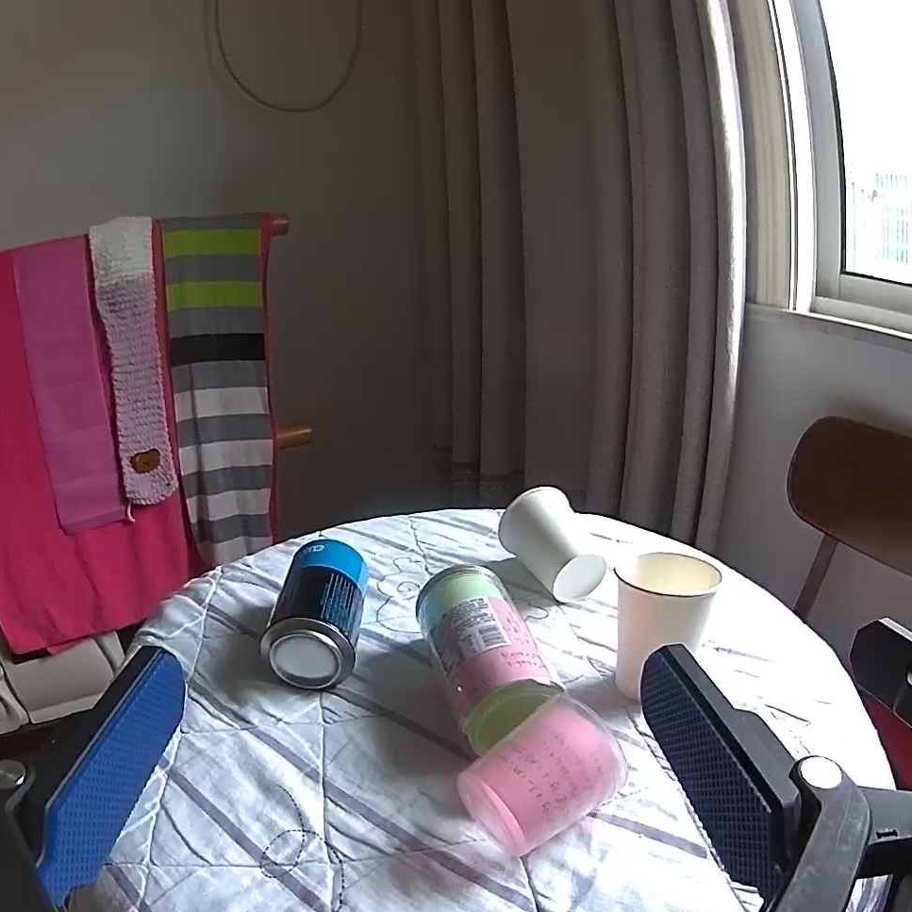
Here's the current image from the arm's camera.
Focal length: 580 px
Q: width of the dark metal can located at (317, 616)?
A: Roughly 6.2 centimeters
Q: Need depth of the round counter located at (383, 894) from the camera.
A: Roughly 23.2 centimeters
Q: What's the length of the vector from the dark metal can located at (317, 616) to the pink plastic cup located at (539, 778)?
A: Roughly 18.4 centimeters
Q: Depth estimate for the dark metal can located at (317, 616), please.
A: Roughly 37.1 centimeters
